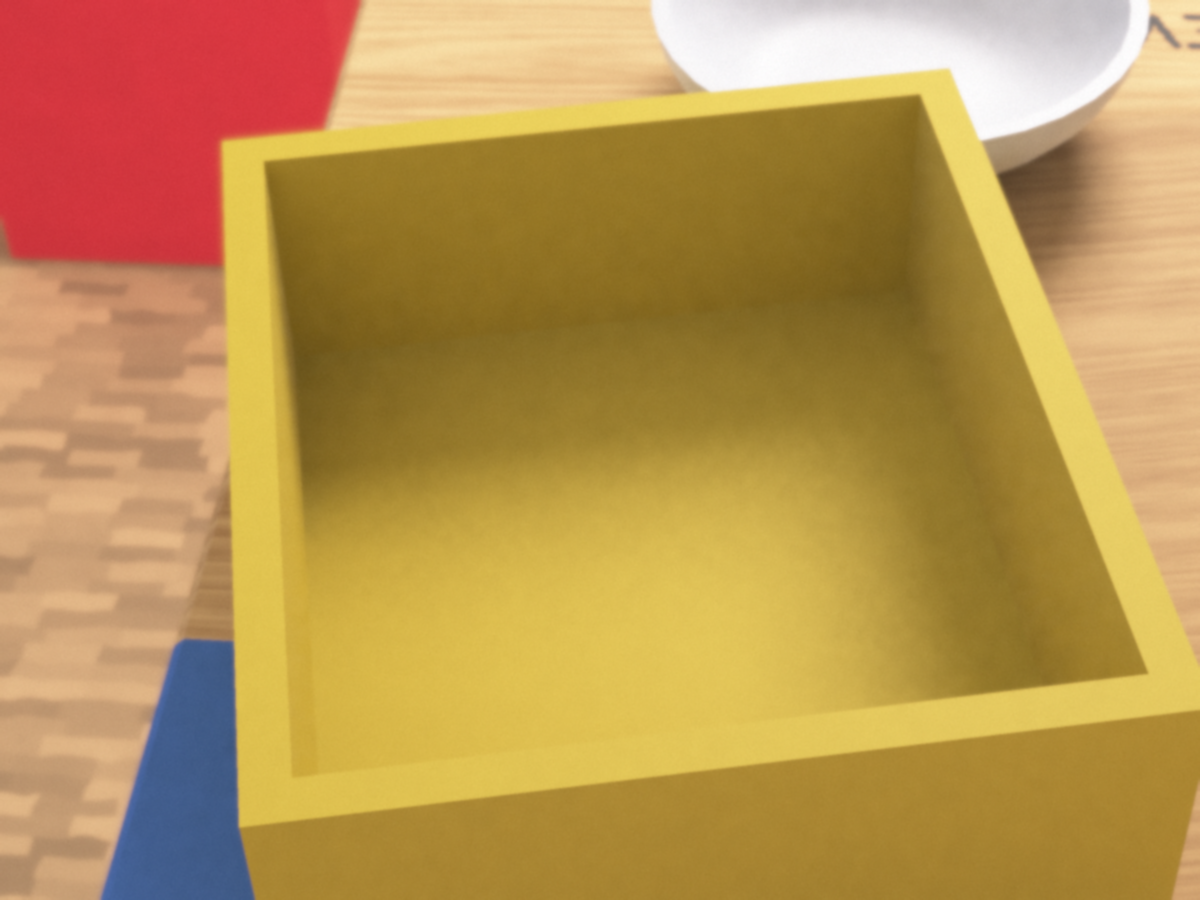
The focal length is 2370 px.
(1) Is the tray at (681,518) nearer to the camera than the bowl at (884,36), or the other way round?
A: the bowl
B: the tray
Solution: B
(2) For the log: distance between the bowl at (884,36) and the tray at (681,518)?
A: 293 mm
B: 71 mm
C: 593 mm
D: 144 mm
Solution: D
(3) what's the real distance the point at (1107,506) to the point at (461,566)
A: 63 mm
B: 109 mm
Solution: B
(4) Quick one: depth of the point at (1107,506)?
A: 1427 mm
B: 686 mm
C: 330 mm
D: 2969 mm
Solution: C
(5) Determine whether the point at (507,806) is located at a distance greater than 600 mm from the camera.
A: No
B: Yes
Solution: A
